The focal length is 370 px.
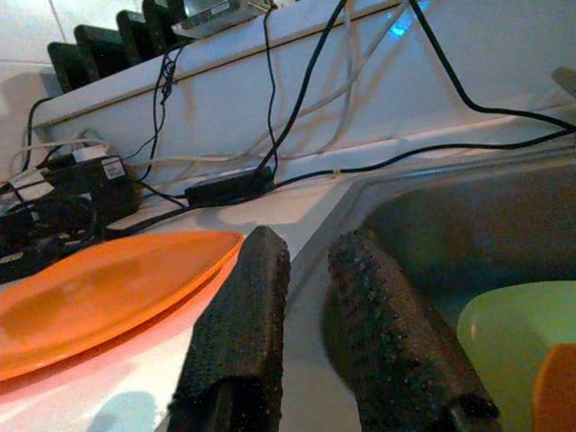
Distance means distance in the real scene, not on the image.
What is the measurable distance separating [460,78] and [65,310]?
0.48m

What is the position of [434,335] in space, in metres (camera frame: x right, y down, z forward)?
(0.025, 0.021, 0.062)

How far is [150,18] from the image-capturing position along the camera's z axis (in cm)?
60.3

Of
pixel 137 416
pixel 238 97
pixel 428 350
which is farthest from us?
pixel 238 97

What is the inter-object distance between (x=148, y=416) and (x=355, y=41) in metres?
0.45

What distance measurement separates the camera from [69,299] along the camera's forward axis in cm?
30.7

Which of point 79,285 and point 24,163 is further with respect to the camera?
point 24,163

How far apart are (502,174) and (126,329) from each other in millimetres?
373

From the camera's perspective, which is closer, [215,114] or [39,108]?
[215,114]

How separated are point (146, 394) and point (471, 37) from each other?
0.47m

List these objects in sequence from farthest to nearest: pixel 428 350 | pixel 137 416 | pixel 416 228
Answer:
1. pixel 416 228
2. pixel 137 416
3. pixel 428 350

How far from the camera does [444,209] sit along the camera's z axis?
1.268ft

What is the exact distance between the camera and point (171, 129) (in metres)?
0.61

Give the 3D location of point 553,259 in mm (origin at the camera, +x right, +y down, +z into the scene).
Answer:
(280, 49, 376)

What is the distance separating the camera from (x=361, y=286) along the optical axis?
7.8 cm

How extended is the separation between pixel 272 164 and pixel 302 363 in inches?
16.34

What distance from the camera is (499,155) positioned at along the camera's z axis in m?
0.41

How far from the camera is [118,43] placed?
0.68 m

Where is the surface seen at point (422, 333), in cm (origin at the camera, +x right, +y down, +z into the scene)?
(2.3, 2.1, 6.2)

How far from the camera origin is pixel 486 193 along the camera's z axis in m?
0.38

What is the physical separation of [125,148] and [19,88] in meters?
0.27

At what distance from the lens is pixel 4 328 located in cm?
26.9

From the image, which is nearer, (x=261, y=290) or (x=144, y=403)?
(x=261, y=290)
